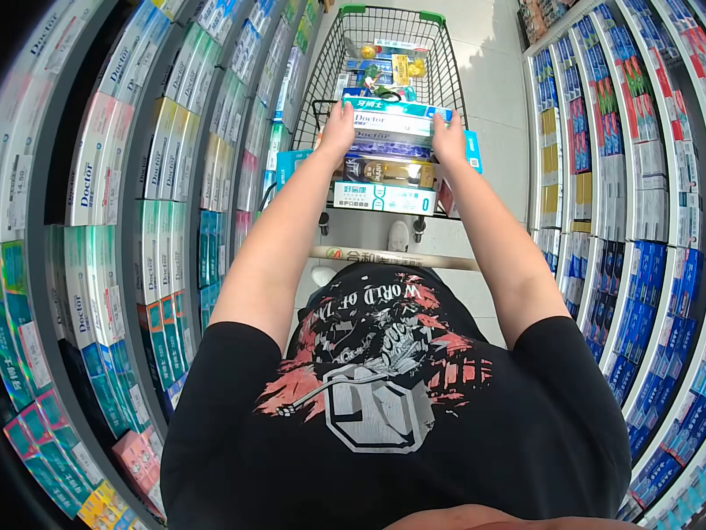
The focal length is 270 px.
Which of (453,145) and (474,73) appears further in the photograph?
(474,73)

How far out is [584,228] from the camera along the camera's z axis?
95.7 centimetres

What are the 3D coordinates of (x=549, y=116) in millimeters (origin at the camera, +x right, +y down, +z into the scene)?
(1121, -884, 1100)

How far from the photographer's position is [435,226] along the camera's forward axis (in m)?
1.37

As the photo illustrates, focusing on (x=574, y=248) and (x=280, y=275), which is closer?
(x=280, y=275)

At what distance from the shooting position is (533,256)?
297 mm

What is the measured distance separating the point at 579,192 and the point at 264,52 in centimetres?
159.2

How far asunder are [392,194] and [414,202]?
0.05m

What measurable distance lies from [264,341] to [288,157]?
43.8 cm

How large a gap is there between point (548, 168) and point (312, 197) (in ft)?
4.88

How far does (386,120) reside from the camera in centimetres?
48.2

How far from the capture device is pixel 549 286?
0.903 feet

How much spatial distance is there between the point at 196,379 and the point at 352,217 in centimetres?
127.7

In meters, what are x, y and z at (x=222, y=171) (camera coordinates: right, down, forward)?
(-0.439, -0.307, 0.793)

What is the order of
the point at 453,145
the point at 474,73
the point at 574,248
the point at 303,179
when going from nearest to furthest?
the point at 303,179
the point at 453,145
the point at 574,248
the point at 474,73

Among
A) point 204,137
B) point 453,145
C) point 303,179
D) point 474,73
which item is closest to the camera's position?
point 303,179

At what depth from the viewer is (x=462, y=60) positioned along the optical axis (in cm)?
129.1

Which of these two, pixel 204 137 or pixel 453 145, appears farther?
pixel 204 137

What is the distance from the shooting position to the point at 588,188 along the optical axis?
906 millimetres

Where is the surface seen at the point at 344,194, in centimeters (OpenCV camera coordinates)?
(-1.9, -14.5, 55.0)

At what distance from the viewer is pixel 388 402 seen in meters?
0.23

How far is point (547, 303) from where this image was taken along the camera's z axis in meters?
0.26

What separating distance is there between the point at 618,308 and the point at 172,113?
62.55 inches
